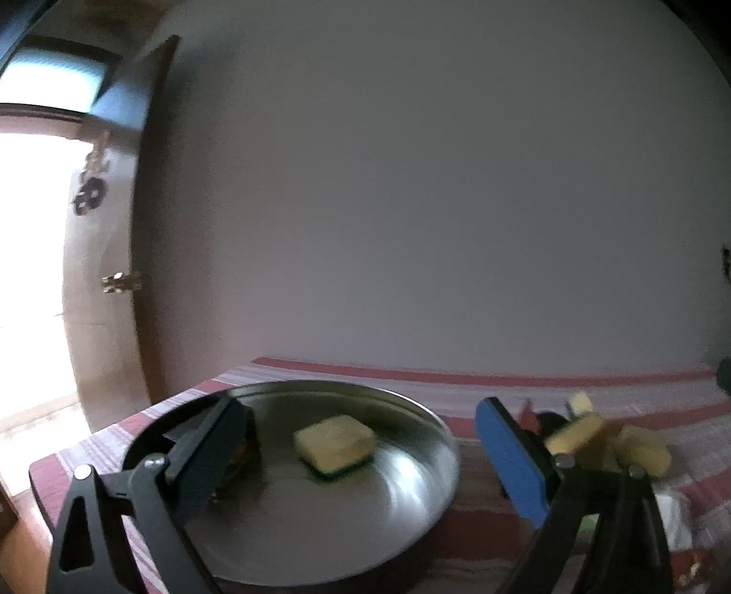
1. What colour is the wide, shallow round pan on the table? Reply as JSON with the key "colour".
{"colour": "silver"}
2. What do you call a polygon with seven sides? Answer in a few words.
A heptagon
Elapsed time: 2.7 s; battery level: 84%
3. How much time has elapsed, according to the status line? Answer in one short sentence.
The elapsed time is 2.7 s.
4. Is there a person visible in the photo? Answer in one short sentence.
No, there is no person visible in the photo.
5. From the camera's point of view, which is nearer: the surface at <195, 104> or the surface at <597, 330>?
the surface at <597, 330>
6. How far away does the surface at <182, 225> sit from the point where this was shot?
28.3 in
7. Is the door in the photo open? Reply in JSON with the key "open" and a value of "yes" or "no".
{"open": "yes"}
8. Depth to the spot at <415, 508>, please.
7.8 in
